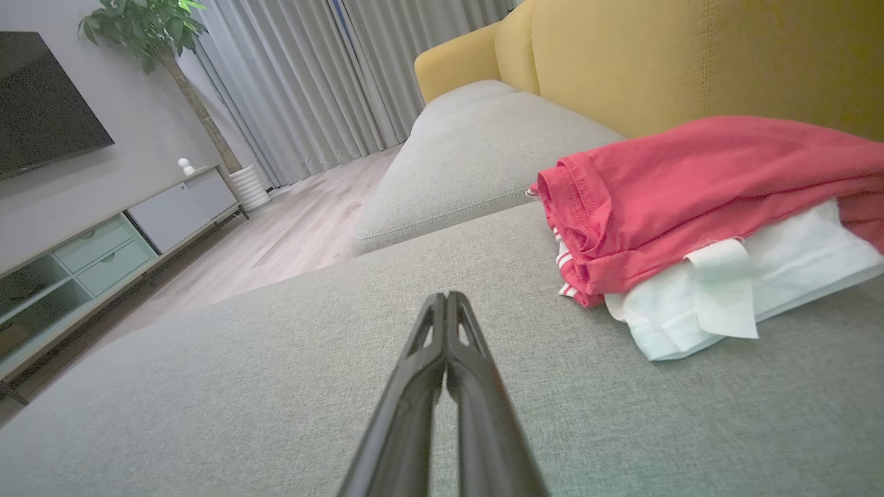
sensor-to-white cloth at (811, 259) distance	16 cm
nearest pick (the leafy green plant at (152, 26), the small white tag)	the small white tag
length (the small white tag)	5 cm
distance camera to the red cloth at (661, 194)	21 cm
